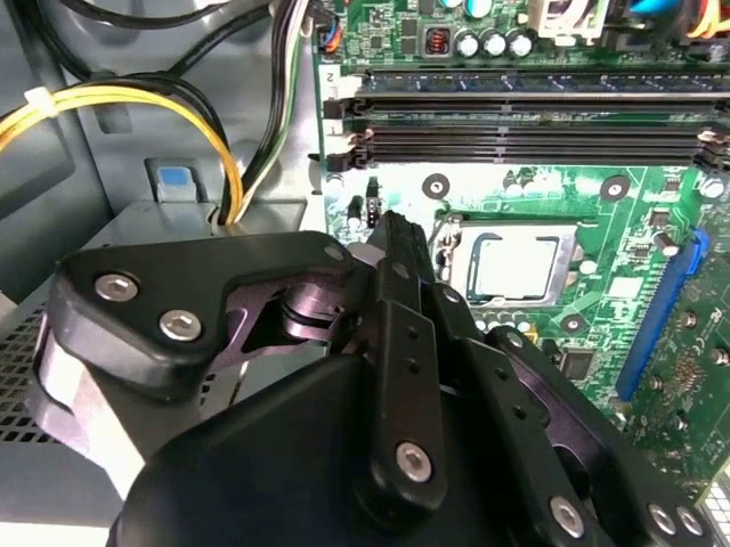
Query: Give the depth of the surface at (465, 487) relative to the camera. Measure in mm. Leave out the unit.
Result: 71
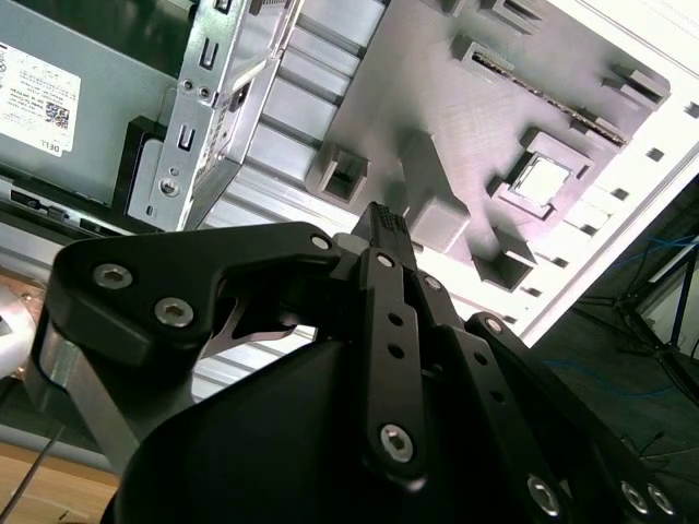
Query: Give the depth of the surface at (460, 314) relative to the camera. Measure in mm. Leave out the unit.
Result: 455
